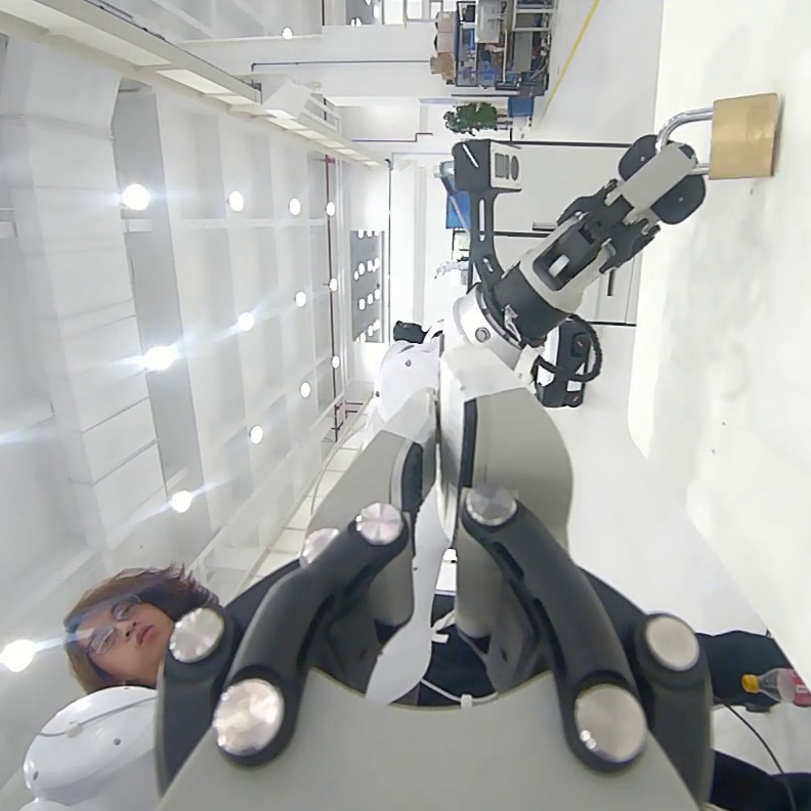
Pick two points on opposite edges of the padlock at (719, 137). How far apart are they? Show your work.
True size ≈ 4.3 cm
Edges: (717, 101), (722, 178)
Size in pixels = √((722 − 717)² + (178 − 101)²) = 77 px
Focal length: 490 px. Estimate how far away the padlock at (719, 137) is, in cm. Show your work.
Distance = focal length × true size ÷ size in pixels = 490 × 4.3 ÷ 77 = 27.4 cm
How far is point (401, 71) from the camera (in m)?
4.402
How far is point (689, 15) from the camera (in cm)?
38.0
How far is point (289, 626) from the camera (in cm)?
7.0
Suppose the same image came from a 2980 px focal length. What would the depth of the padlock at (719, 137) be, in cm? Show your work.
Distance = focal length × true size ÷ size in pixels = 2980 × 4.3 ÷ 77 = 166.4 cm
